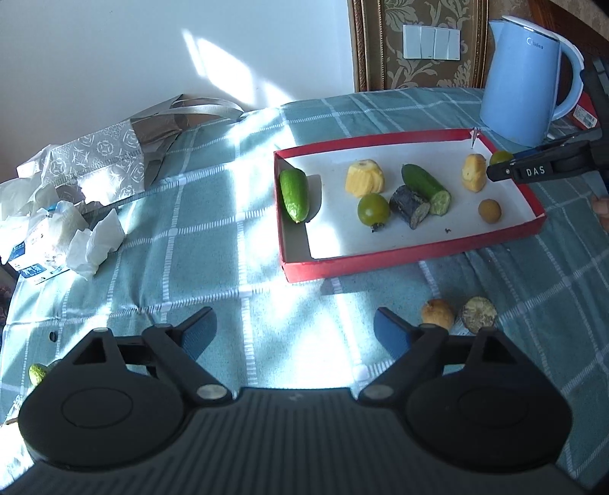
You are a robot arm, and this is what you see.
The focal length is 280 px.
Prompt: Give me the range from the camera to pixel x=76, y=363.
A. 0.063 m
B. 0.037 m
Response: A

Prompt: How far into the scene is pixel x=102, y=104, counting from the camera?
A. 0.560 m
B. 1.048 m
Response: A

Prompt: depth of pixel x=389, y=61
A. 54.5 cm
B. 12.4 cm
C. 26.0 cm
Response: A

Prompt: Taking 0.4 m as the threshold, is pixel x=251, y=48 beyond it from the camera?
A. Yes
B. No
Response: A

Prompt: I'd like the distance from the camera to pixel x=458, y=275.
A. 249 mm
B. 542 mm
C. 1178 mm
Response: A

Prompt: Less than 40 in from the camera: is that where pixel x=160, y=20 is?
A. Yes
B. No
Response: A

